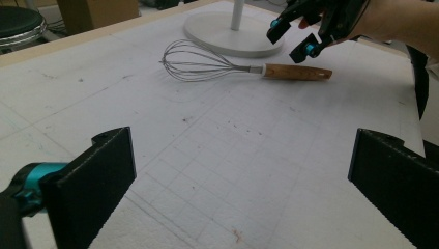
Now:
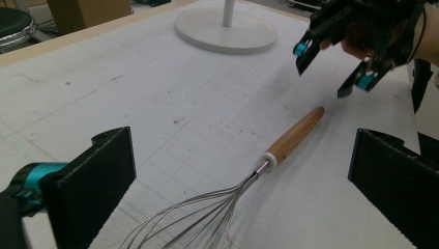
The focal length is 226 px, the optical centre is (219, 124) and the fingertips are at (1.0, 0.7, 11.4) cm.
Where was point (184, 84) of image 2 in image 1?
[193, 84]
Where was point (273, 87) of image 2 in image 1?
[280, 90]
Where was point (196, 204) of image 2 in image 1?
[204, 200]
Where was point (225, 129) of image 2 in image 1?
[232, 128]
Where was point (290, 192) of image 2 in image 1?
[296, 191]
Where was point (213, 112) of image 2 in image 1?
[221, 112]
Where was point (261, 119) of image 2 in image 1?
[268, 120]
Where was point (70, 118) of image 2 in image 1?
[83, 113]
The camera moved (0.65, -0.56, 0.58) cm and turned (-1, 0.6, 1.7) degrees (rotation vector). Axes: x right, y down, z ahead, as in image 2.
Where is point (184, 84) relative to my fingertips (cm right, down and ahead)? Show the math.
Match in image 1: (193, 84)
Lens distortion: small
Corrected for the turn = (193, 84) rotated by (1, -0.6, -1.7) degrees = (189, 81)
Disparity in x = 189 − 184 = 5 px, too small to triangulate
Depth by eye ≈ 31.2 cm
Right of the camera = (x − centre x) × depth ÷ focal length = (184 − 219) × 31.2 ÷ 226 = -4.8 cm
Down from the camera = (y − centre y) × depth ÷ focal length = (84 − 124) × 31.2 ÷ 226 = -5.5 cm
From the fingertips = (right, down, depth) − fingertips = (-4.8, -5.5, 31.2) − (1.0, 0.7, 11.4) = (-5.8, -6.2, 19.8) cm
Is that point where the fingertips would close? no
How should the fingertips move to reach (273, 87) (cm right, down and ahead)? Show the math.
Match in image 1: (280, 90)
Lens distortion: small
Corrected for the turn = (280, 90) rotated by (1, -0.6, -1.7) degrees = (277, 84)
Disparity in x = 277 − 273 = 4 px, too small to triangulate
Depth by eye ≈ 33.4 cm
Right of the camera = (x − centre x) × depth ÷ focal length = (273 − 219) × 33.4 ÷ 226 = 8.0 cm
Down from the camera = (y − centre y) × depth ÷ focal length = (87 − 124) × 33.4 ÷ 226 = -5.5 cm
From the fingertips = (right, down, depth) − fingertips = (8.0, -5.5, 33.4) − (1.0, 0.7, 11.4) = (7.0, -6.2, 22.0) cm
Is that point where the fingertips would close? no
